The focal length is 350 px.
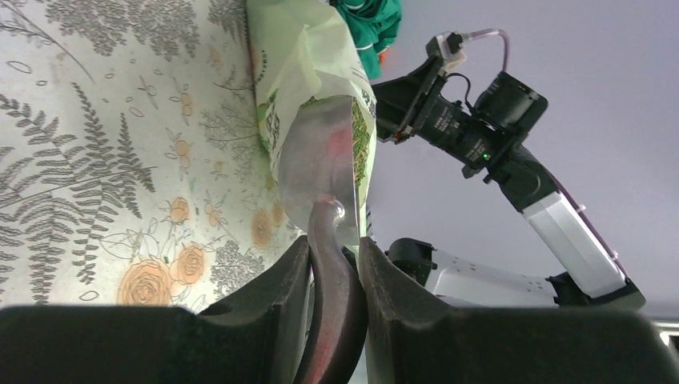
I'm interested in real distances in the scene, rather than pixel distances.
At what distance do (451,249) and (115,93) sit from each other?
81.4cm

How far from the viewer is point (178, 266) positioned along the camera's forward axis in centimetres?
22.9

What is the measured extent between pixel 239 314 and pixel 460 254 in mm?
873

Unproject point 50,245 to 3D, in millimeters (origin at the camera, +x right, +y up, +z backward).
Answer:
(-131, -22, -153)

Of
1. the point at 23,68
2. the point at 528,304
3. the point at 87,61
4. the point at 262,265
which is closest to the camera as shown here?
the point at 23,68

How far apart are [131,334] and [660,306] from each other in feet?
3.488

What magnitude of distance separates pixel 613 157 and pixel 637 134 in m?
0.059

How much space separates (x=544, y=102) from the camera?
408 mm

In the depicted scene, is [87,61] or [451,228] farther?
[451,228]

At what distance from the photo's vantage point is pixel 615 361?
0.030m

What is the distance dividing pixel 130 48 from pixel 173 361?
8.86 inches

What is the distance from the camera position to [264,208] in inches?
13.75

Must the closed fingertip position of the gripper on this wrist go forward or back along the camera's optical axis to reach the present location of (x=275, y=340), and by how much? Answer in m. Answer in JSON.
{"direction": "back", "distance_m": 0.085}

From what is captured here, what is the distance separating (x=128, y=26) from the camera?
0.200m

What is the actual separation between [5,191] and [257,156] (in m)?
0.213

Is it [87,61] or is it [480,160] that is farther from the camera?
[480,160]

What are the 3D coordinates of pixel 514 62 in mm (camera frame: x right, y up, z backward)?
(374, 288, -737)

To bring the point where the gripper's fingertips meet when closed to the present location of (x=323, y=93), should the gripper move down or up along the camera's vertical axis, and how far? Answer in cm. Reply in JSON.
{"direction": "up", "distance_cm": 7.5}

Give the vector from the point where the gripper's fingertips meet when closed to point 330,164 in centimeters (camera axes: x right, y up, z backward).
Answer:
(-0.3, 3.3, -1.3)

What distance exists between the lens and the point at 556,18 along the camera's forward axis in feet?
2.301

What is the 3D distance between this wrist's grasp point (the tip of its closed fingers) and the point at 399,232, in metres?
0.765

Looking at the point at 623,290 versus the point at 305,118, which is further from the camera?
the point at 623,290

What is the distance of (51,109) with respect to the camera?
0.515ft

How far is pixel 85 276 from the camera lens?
0.168 m

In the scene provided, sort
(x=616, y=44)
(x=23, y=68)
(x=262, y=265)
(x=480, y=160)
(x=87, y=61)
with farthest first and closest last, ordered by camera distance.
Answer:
(x=616, y=44) > (x=480, y=160) > (x=262, y=265) > (x=87, y=61) > (x=23, y=68)

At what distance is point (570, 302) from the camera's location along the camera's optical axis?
49.7 centimetres

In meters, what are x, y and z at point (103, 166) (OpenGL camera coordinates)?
(-0.126, 0.015, -0.180)
